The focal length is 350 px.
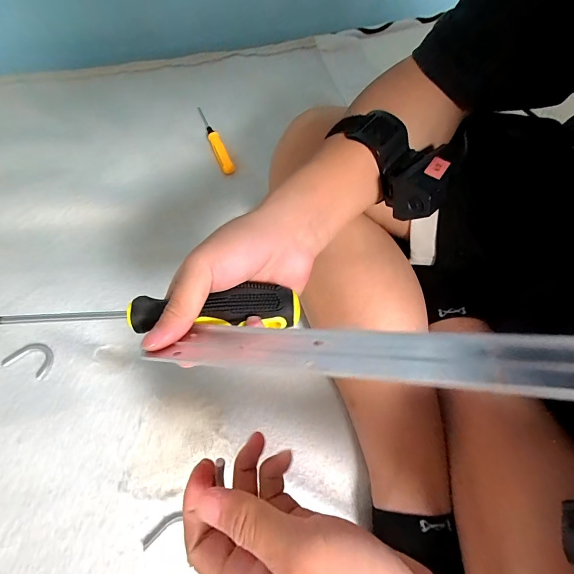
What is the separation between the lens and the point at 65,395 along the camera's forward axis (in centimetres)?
32.7

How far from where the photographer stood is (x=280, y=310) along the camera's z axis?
0.21 m

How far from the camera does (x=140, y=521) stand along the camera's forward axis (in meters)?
0.29

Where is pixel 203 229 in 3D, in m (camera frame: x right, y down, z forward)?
(-0.105, -0.072, 0.424)

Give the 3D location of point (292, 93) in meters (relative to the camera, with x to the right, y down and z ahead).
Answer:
(0.007, -0.311, 0.547)

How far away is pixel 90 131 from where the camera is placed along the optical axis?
1.551 ft

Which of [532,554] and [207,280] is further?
[532,554]

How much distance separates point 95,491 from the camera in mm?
298

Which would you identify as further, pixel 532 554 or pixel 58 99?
pixel 58 99

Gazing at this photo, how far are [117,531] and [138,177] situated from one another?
15.12 inches

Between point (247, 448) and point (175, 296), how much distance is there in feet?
0.34

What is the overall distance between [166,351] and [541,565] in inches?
10.22

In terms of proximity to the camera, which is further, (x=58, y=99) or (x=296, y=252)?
(x=58, y=99)

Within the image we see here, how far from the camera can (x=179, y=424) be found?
0.32 m

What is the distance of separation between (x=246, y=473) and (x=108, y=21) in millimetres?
518

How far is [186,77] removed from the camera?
20.32 inches

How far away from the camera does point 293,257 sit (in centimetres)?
22.6

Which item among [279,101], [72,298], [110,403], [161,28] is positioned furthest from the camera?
[279,101]

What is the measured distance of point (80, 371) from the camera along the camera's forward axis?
1.101ft

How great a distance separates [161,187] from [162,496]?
0.35m

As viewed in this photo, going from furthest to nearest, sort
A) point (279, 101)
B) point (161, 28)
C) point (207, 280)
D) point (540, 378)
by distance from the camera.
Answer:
point (279, 101)
point (161, 28)
point (207, 280)
point (540, 378)

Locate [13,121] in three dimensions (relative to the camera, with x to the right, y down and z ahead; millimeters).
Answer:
(-380, -230, 453)

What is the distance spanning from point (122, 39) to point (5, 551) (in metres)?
0.58
